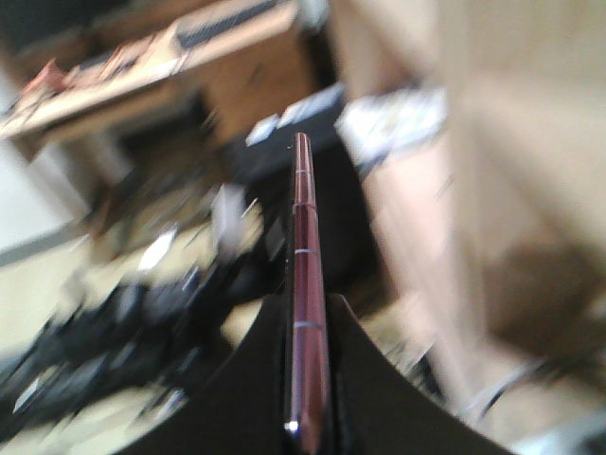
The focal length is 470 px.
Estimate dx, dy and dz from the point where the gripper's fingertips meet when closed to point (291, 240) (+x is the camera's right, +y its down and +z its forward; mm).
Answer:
(-3, -23, 3)

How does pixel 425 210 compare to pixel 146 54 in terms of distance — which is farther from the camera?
pixel 146 54

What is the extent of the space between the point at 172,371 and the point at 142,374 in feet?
0.096

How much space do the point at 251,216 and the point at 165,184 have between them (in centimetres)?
226.4

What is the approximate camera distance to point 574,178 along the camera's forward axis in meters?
0.282

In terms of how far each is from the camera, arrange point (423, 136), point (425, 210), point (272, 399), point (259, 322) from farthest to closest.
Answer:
point (423, 136), point (425, 210), point (259, 322), point (272, 399)

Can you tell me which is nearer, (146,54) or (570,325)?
(570,325)

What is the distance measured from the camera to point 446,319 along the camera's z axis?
61.0 centimetres

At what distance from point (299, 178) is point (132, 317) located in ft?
1.142

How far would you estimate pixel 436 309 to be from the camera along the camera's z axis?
63.9 centimetres

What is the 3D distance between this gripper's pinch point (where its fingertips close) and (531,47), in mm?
311

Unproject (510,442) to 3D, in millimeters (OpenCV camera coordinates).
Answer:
(217, 242, 497)

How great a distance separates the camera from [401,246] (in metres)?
0.741

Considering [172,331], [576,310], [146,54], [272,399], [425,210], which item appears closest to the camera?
[272,399]

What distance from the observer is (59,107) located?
168.3 centimetres

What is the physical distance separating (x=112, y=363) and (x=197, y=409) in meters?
0.464

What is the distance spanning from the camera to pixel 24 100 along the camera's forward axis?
181.9 cm

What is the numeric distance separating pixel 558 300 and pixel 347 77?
0.651m

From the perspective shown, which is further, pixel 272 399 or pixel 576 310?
pixel 576 310

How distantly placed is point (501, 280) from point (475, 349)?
12.0 cm

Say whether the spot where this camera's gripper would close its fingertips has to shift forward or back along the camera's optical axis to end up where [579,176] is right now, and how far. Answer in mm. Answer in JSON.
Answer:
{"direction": "forward", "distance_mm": 162}

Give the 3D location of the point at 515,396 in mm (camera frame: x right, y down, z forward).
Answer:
(235, 206, 527)

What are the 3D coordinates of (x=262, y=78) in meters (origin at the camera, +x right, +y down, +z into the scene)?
(-0.157, -0.510, 1.789)

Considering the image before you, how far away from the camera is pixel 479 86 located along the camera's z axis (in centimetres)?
35.3

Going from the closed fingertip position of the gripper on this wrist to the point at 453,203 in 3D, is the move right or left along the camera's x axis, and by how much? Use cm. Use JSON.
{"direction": "right", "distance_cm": 13.6}

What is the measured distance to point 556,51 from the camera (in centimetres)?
34.6

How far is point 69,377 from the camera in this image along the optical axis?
0.425 m
